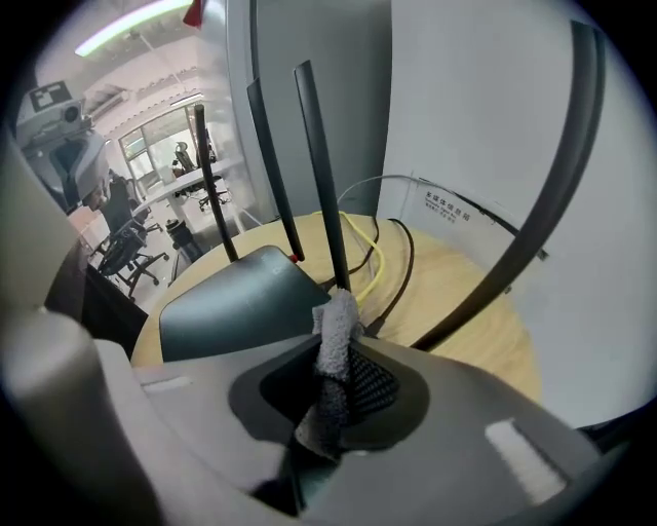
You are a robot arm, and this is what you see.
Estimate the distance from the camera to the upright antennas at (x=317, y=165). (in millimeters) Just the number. 91
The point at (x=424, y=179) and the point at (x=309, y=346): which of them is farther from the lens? point at (x=424, y=179)
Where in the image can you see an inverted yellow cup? inverted yellow cup not found
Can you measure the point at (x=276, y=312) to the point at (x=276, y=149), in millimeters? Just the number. 333
